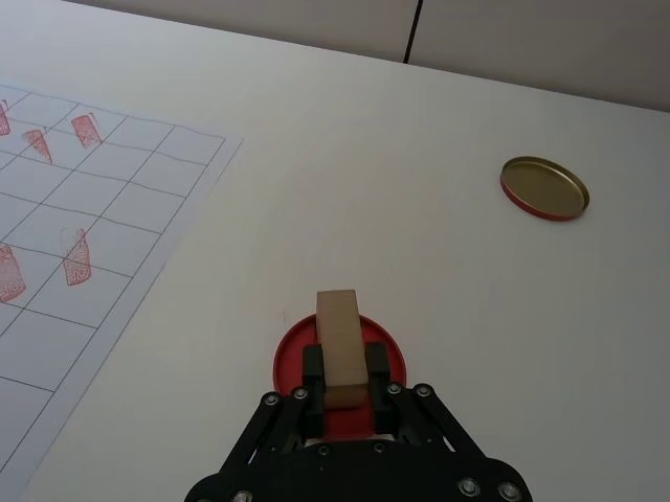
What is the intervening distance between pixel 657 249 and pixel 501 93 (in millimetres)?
170

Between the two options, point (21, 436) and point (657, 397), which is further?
point (657, 397)

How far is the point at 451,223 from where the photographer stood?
0.26 meters

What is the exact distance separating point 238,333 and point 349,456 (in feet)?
0.36

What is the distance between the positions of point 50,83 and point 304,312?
0.863 feet

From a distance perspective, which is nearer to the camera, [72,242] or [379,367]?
[379,367]

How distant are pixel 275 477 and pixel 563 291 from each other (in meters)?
0.20

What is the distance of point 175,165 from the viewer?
10.60 inches

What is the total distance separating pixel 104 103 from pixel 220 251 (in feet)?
0.52

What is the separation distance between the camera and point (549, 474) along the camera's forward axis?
0.597ft

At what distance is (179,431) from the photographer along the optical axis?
0.18 metres

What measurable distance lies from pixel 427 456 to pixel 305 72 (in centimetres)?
30.9

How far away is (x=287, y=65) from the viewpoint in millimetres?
343

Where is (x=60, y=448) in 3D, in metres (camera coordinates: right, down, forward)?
(-0.114, 0.083, 0.173)

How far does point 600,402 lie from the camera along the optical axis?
8.00 inches

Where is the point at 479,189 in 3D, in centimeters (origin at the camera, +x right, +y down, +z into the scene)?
(10.2, -4.2, 28.0)

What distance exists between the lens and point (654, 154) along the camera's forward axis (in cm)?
32.1

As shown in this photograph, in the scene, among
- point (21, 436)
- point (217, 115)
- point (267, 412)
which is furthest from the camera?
point (217, 115)

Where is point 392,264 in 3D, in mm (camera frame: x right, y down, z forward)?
(36, 7, 240)

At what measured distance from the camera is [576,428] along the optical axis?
19.5 cm

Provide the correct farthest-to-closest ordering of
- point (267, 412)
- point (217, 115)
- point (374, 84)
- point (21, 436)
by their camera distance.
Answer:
point (374, 84)
point (217, 115)
point (21, 436)
point (267, 412)

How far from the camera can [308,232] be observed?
248 millimetres
